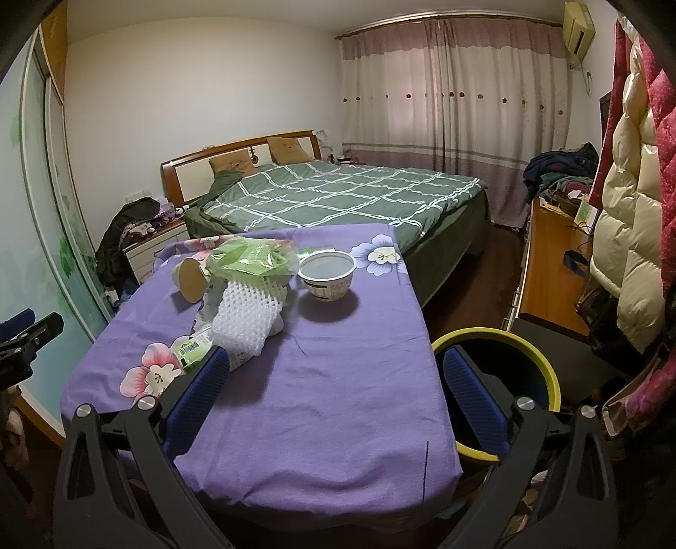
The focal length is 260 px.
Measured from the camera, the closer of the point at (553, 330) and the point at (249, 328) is the point at (249, 328).
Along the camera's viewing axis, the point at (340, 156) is 343.7 cm out.
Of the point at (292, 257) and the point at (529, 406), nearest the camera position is the point at (529, 406).
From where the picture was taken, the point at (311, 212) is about 135.6 cm away.
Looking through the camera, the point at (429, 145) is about 267.0 cm away.
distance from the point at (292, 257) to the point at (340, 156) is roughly 348.1 cm
